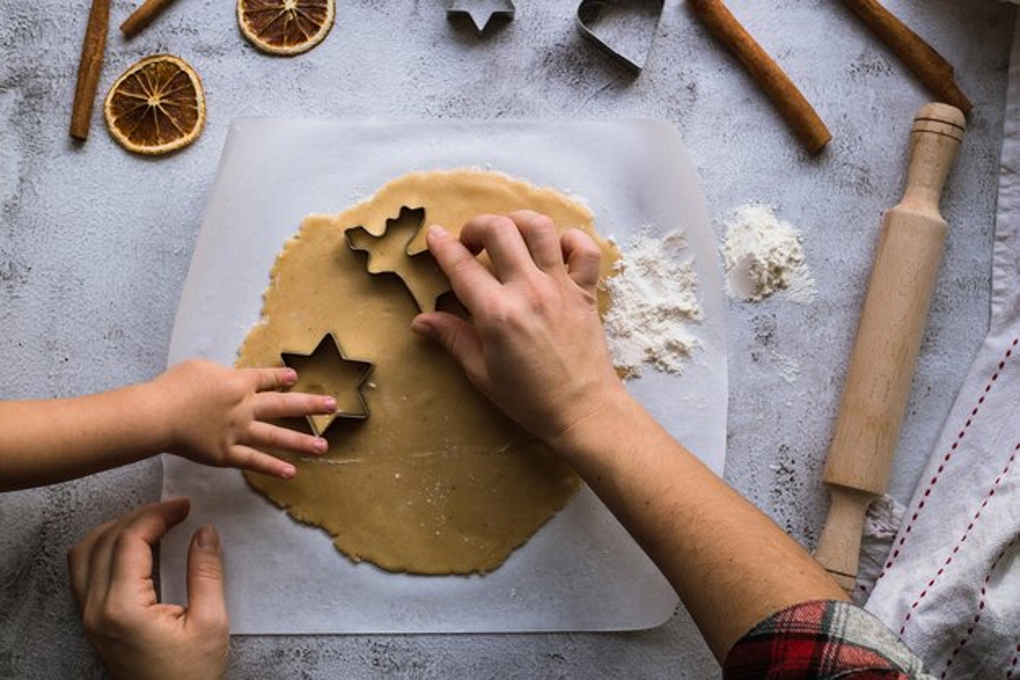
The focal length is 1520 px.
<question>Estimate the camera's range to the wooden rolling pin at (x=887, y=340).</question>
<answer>0.975 metres</answer>
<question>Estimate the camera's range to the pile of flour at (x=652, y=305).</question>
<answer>0.975 metres</answer>
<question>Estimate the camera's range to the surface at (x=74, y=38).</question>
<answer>1.012 metres</answer>
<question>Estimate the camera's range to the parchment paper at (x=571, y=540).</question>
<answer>0.973 metres</answer>
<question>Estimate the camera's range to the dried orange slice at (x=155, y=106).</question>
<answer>1.001 metres</answer>
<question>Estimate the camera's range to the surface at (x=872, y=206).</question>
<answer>1.009 metres</answer>
